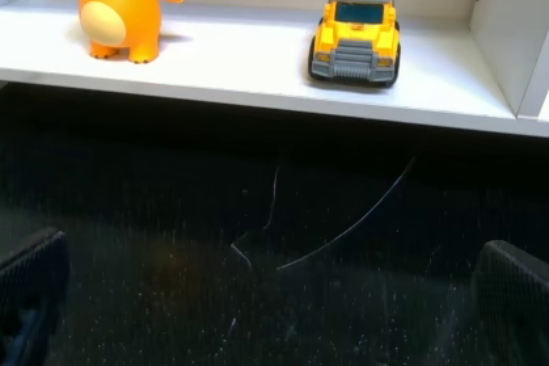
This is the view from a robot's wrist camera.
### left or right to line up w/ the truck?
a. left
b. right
b. right

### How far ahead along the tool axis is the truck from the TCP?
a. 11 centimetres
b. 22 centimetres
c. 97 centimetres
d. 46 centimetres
b. 22 centimetres

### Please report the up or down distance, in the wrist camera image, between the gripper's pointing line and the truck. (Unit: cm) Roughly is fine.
up: 1 centimetre

